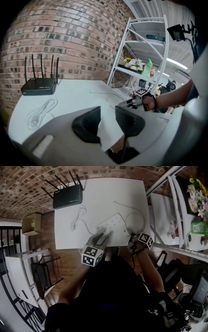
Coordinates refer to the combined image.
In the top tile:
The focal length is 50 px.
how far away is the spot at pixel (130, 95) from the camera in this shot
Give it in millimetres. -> 859 mm
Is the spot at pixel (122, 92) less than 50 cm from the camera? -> nope
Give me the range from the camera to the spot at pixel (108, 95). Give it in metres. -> 0.424 m
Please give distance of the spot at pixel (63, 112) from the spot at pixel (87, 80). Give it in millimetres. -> 432 mm
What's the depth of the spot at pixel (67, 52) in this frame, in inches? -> 13.2 in
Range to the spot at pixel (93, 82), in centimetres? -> 57.7 cm
